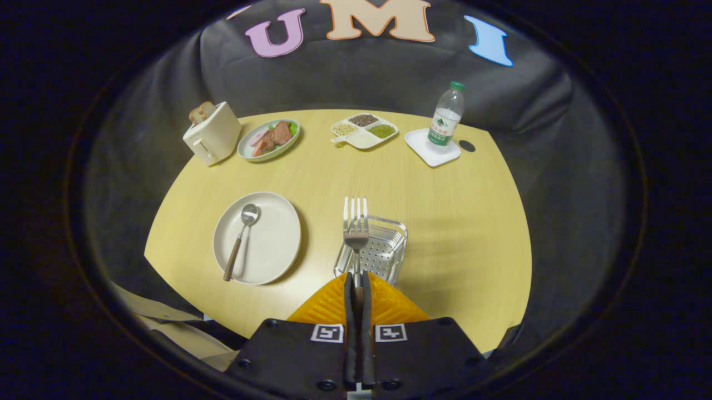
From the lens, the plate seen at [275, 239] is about 0.326 metres away.
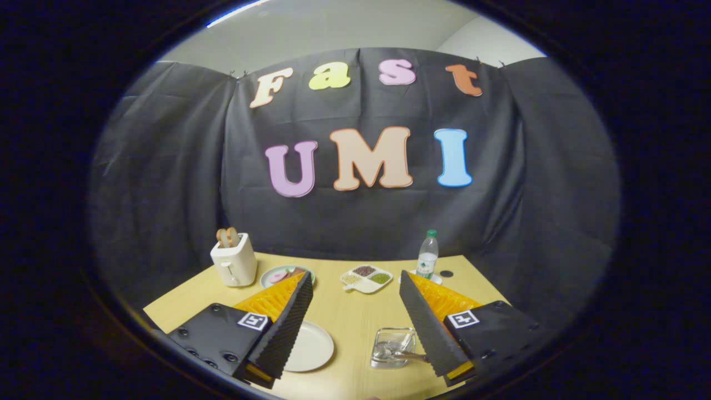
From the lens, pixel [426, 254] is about 0.529 metres away.
